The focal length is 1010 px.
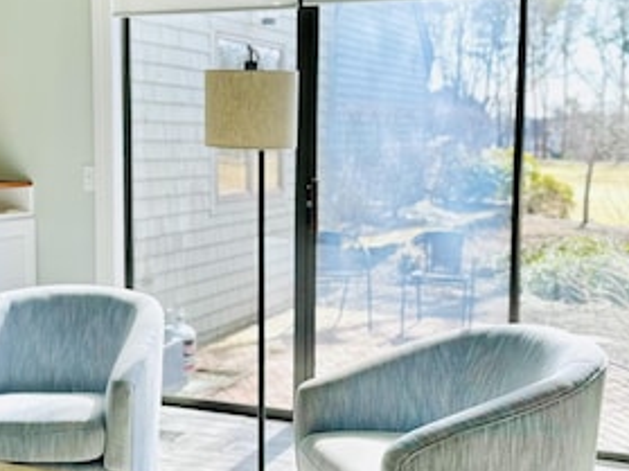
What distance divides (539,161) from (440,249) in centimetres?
55

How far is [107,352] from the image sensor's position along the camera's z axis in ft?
11.7

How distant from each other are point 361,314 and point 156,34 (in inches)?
62.5

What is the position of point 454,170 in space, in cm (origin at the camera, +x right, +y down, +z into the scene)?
(57, -27, 417)

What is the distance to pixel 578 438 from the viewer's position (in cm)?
263

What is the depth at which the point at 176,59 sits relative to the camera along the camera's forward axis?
4642mm

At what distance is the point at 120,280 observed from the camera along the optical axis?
4.69 metres

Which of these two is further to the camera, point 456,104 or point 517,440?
point 456,104

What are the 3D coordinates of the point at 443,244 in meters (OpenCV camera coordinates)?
(0.53, 0.04, 4.23)

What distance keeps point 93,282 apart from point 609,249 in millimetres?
2295

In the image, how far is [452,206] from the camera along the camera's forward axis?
13.7ft

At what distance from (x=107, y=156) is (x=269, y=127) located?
1.59 meters

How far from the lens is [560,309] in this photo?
407cm

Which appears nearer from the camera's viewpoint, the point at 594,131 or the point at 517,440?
the point at 517,440

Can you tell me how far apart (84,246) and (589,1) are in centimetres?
245

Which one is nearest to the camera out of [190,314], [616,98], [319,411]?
[319,411]

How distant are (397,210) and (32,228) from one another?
5.72 ft

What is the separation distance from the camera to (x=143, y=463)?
327 cm

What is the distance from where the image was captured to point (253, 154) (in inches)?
180

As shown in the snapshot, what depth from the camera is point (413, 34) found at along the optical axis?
13.7 ft

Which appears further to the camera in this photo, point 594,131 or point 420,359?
point 594,131

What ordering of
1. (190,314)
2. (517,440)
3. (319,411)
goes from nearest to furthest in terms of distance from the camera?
(517,440), (319,411), (190,314)

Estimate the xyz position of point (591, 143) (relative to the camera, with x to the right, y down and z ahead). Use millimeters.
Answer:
(1065, -356, 3955)
